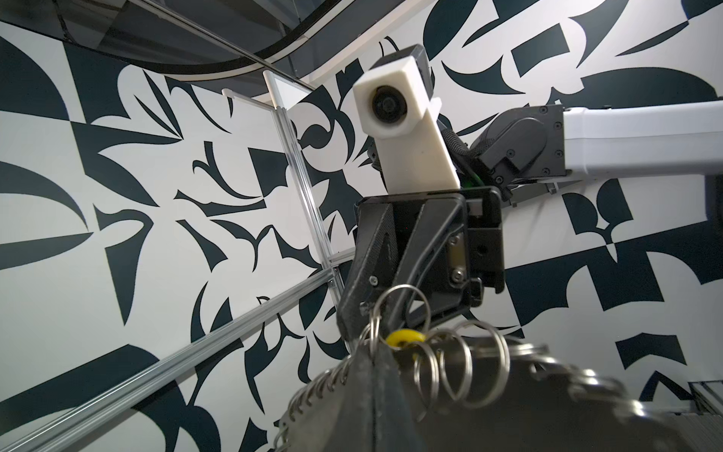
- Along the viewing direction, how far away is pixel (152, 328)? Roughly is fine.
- I'd say 43 centimeters.
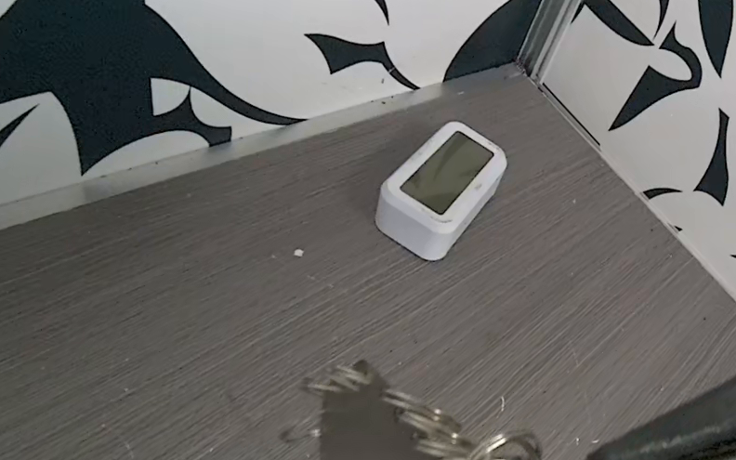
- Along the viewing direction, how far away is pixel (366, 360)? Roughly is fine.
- I'd say 53 centimeters.
